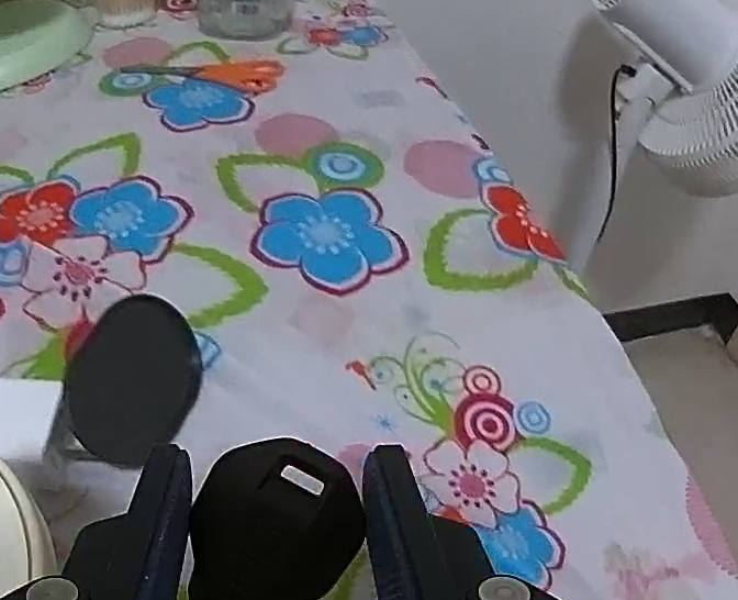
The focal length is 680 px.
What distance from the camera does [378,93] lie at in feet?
1.58

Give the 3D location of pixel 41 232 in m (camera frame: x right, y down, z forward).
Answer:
(-0.182, -0.038, 0.345)

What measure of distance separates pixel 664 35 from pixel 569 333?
454mm

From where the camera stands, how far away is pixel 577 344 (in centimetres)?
32.2

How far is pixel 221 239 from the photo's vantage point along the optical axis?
13.93 inches

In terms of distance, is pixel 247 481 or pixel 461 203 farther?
pixel 461 203

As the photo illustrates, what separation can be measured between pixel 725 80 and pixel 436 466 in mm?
576

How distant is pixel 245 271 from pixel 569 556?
20.4 centimetres

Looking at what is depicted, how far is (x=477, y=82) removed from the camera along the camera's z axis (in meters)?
0.80

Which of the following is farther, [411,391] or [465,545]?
[411,391]

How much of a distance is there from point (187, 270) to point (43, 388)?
109 millimetres

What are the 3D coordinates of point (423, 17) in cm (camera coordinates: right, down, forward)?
(6.8, -31.8, 72.1)

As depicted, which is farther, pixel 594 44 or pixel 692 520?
pixel 594 44

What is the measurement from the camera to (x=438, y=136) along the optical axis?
444 mm

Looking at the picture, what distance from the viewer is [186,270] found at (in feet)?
1.10

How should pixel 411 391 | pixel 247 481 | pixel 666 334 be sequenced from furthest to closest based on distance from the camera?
1. pixel 666 334
2. pixel 411 391
3. pixel 247 481

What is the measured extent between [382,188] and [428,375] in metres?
0.14

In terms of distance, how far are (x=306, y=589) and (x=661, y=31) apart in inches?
26.28

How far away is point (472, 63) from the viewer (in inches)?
30.69

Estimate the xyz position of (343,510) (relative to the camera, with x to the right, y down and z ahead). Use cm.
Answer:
(-0.4, 3.8, 12.0)

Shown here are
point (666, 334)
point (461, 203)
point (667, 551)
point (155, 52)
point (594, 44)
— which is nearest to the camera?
point (667, 551)

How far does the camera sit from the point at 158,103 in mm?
453

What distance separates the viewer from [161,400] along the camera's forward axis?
263mm
